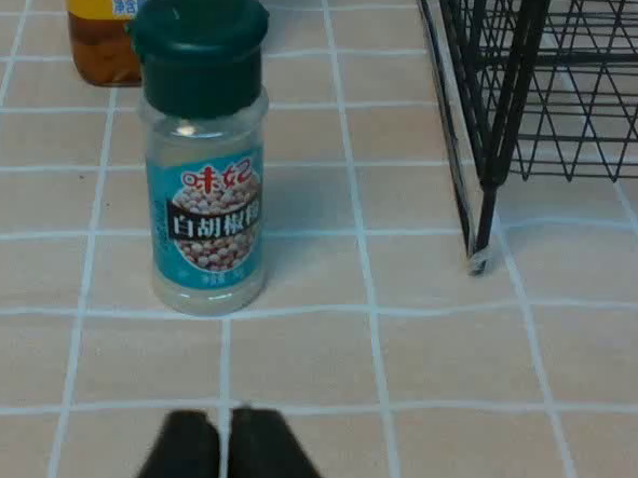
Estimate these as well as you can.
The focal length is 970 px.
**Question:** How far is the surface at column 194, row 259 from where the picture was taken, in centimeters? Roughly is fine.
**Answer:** 31 cm.

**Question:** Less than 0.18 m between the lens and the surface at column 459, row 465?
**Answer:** No.

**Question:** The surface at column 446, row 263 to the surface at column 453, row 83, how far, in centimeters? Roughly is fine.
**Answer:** 11 cm.

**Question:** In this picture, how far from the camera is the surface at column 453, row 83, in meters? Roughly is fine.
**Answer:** 0.43 m.

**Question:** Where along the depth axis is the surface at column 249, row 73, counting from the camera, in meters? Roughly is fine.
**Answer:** 0.27 m.

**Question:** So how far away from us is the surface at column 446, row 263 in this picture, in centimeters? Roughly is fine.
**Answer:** 34 cm.

